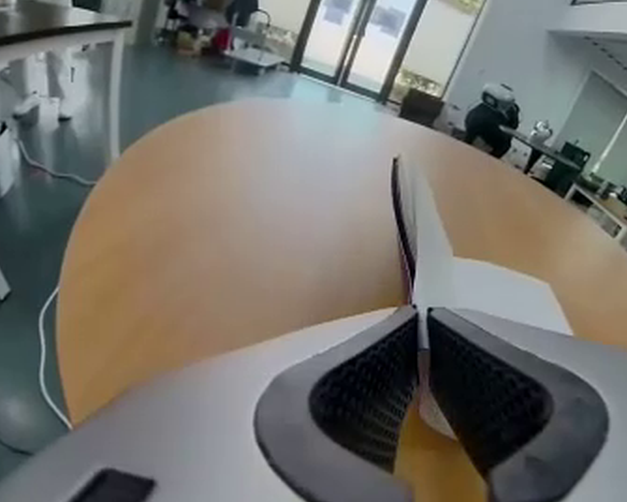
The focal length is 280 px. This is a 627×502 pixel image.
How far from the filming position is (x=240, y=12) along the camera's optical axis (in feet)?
9.541

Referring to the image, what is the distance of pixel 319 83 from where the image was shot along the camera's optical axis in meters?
3.532

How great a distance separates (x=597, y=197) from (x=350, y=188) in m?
2.934

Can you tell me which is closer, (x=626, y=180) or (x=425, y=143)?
(x=425, y=143)

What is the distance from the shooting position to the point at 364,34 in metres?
3.122

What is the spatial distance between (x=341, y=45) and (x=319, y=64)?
0.426 metres

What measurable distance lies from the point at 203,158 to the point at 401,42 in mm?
4011

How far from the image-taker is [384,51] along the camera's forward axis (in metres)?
3.205

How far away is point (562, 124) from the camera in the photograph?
2995 mm

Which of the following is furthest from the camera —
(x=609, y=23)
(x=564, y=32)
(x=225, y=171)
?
(x=564, y=32)

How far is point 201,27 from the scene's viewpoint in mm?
3008

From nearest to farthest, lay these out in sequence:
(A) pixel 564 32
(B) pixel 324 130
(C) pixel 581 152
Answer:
(B) pixel 324 130 → (A) pixel 564 32 → (C) pixel 581 152

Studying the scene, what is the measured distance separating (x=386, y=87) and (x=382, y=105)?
1.033ft

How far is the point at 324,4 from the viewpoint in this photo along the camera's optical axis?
2979 millimetres

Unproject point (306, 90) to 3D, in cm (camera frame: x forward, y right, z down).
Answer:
(314.1, -19.2, -188.3)

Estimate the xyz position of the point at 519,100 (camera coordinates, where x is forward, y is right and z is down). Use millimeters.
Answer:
(2978, 2945, -2161)

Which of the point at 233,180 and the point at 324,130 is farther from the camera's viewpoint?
the point at 324,130

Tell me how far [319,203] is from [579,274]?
404 mm

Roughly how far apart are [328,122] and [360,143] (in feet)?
0.275

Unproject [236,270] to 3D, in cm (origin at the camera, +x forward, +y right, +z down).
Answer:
(25.8, -6.5, 1.7)

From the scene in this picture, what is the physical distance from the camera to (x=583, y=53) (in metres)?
2.163

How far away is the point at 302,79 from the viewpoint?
11.431 ft

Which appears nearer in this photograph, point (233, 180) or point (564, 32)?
point (233, 180)
